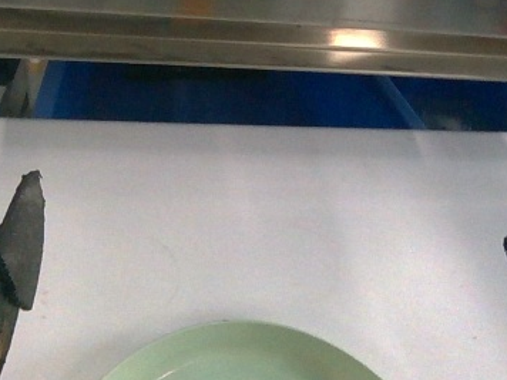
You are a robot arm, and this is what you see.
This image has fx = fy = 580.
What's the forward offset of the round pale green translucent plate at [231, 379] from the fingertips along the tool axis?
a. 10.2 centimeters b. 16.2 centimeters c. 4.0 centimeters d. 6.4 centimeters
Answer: a
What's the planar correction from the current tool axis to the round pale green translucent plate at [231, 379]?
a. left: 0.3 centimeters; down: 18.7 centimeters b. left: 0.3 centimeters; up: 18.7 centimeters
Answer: a
